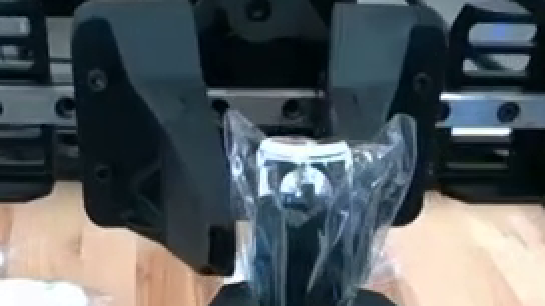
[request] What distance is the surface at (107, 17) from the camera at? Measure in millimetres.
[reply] 150
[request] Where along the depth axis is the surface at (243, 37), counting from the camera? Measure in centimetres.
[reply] 17
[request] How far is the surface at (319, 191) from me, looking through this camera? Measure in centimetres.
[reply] 9
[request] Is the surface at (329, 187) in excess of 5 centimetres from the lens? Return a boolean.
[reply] true
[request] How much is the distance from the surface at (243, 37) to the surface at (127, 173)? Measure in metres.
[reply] 0.05
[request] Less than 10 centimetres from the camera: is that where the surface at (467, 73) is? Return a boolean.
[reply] false
